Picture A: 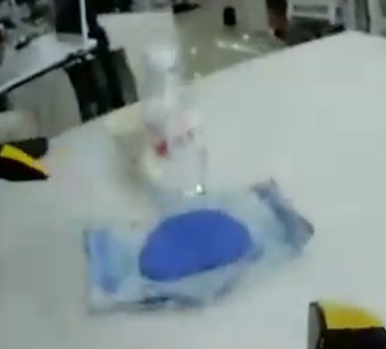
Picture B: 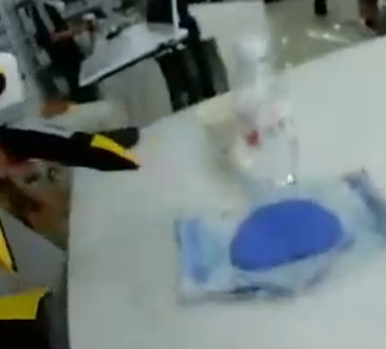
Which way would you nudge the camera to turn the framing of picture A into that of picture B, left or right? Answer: left
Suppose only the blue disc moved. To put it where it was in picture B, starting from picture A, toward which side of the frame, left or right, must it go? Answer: right
